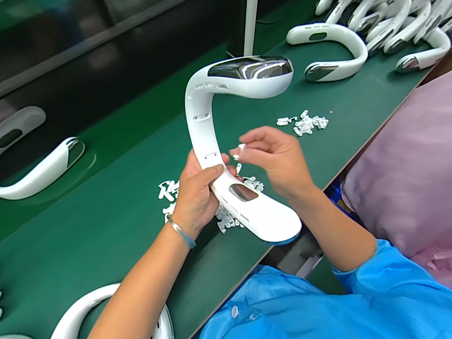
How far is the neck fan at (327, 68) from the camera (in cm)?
63.7
